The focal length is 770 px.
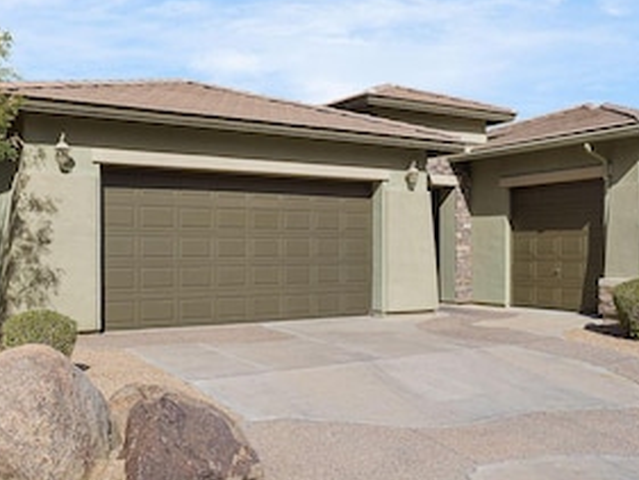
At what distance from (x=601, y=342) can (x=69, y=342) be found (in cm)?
772

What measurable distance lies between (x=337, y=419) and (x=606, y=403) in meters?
2.94

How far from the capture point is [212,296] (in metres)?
12.9

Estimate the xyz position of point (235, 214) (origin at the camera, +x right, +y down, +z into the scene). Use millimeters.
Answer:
(-1416, -429, 13209)

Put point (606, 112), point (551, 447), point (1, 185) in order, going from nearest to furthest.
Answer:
1. point (551, 447)
2. point (1, 185)
3. point (606, 112)

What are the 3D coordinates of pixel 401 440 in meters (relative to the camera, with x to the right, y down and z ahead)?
(0.71, 1.70, 6.48)

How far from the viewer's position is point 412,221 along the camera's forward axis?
1471 centimetres

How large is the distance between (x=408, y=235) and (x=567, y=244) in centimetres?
352

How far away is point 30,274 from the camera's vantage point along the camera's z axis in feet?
37.7

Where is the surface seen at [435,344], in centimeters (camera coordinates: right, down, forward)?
(169, 151, 1095)

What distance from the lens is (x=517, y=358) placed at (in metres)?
9.89

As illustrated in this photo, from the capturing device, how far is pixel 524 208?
1665 centimetres

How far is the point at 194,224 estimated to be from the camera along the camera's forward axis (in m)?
12.9

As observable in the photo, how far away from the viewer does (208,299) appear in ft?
42.3

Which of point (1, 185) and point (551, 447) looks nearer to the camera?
point (551, 447)

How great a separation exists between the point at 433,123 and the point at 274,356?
386 inches

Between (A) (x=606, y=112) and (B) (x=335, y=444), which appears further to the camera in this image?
(A) (x=606, y=112)

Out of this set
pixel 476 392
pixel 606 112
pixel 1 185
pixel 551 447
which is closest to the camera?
pixel 551 447

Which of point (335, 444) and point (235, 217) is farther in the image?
point (235, 217)

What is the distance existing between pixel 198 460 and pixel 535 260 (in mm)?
12516

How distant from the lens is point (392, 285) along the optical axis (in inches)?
565

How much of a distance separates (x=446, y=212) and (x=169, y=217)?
7.39 metres

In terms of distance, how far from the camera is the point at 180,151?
12.5m
